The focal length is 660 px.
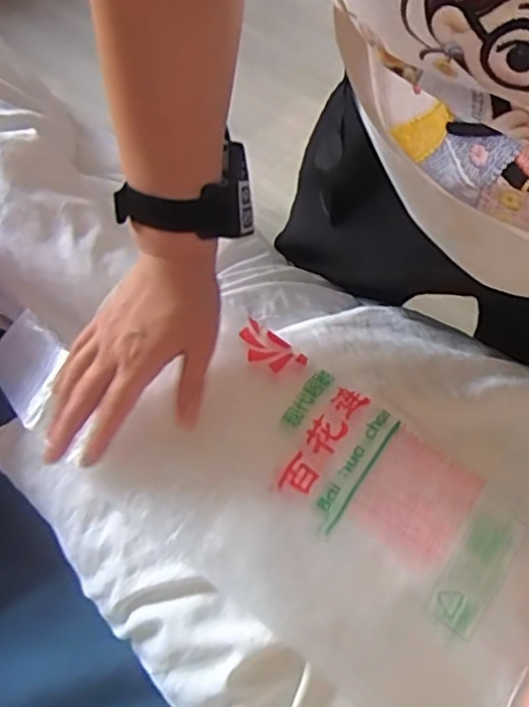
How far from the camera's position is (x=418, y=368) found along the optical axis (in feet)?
1.626

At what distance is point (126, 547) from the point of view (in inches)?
17.87

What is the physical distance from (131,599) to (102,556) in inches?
1.45

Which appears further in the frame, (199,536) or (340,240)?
(340,240)

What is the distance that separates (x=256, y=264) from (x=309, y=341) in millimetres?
105

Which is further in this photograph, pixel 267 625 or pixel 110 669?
pixel 110 669

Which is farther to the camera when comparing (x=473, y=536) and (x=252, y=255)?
(x=252, y=255)

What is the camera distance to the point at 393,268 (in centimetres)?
54.4

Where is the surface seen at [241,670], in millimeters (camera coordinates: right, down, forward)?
(-11, 181, 400)

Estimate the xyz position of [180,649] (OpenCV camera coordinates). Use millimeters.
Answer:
(-48, 176, 419)

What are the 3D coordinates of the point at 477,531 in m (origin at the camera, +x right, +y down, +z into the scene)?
(0.132, 0.109, 0.406)

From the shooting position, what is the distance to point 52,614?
53.4cm

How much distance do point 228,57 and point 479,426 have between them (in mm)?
317

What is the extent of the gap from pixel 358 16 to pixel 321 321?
1.081ft

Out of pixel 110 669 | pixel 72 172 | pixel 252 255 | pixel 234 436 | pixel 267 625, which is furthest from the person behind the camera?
pixel 72 172

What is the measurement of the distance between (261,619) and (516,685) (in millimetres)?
148

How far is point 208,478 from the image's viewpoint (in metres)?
0.448

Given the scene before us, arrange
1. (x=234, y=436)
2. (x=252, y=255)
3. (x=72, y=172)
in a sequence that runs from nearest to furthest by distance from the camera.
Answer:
(x=234, y=436)
(x=252, y=255)
(x=72, y=172)

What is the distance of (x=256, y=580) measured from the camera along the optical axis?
41.5 cm

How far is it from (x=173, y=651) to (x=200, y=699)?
3.1cm

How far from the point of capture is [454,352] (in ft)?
1.706

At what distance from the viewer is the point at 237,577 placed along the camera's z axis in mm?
416

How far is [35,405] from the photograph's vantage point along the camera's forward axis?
0.495 meters
